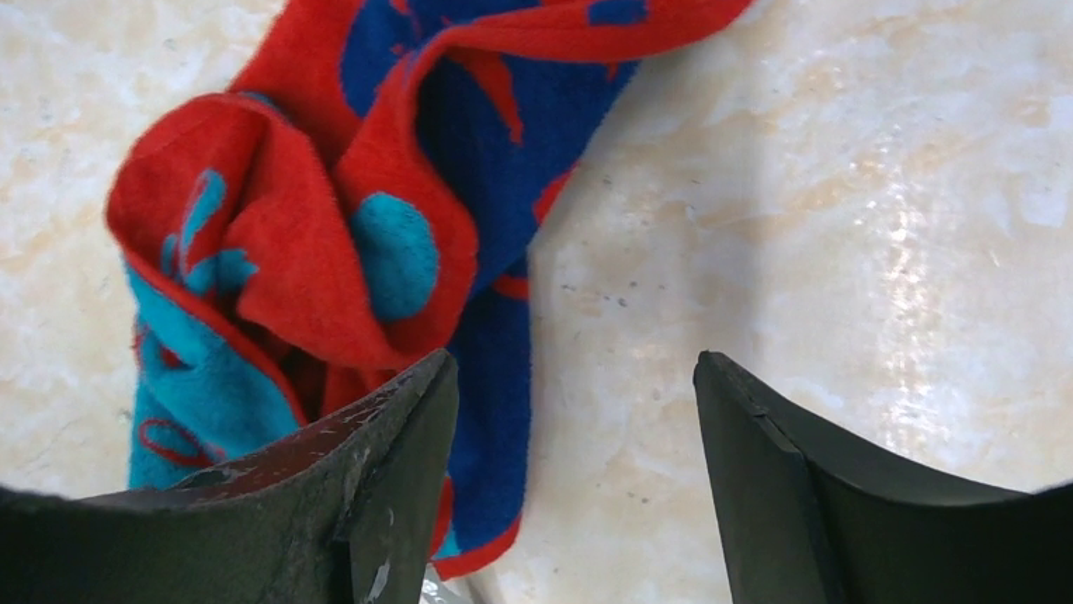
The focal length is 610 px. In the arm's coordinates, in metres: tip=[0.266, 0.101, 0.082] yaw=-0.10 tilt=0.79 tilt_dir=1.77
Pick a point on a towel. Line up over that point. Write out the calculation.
Towel: at (333, 197)
Going straight down, the gripper lands at: (637, 314)
Error right in the picture ≈ -0.095 m
Error up in the picture ≈ 0.040 m
Picture right, in the arm's axes = (cos(yaw), sin(yaw)) = (cos(-0.10), sin(-0.10)) = (0.995, -0.100)
Picture up, in the arm's axes = (-sin(yaw), cos(yaw)) = (0.100, 0.995)
Move = error right × picture right + error up × picture up = -0.095 × (0.995, -0.100) + 0.040 × (0.100, 0.995) = (-0.091, 0.049) m
Goal = tip + move = (0.266, 0.101) + (-0.091, 0.049) = (0.175, 0.150) m
Length of the move = √((-0.091)² + 0.049²) = 0.103 m
Lined up before the move (within 0.02 m)? 0.103 ≥ 0.02, so no
